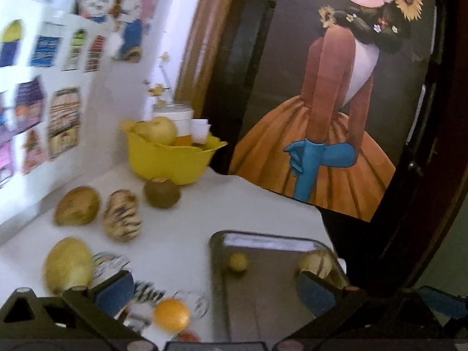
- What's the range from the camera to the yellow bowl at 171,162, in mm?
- ~448 millimeters
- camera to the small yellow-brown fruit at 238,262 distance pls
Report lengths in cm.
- ~32.5 centimeters
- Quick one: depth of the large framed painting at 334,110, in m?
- ~0.714 meters
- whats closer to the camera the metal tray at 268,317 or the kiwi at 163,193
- the metal tray
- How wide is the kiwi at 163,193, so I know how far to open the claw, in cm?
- ~6.2 centimeters
